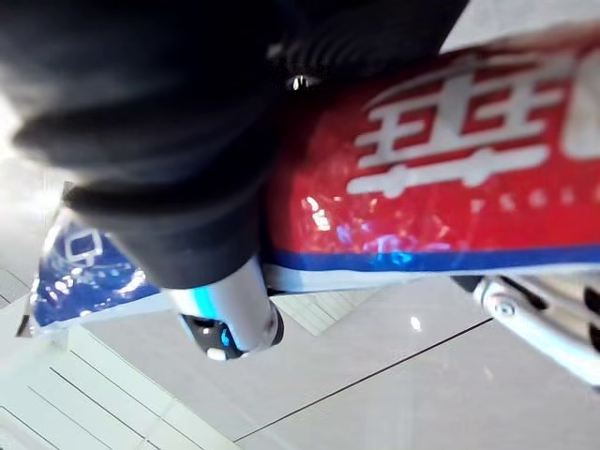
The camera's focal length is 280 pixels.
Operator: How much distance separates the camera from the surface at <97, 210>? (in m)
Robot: Somewhere near 0.071 m.
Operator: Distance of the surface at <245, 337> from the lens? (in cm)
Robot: Depth: 12.2 cm.
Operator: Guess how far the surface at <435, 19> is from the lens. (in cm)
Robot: 8.6 cm from the camera.
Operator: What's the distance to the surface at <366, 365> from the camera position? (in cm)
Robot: 85.0 cm, roughly.
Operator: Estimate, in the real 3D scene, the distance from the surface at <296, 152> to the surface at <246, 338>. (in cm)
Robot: Somewhere around 8.0 cm.
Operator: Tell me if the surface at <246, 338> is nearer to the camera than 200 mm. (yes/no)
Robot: yes
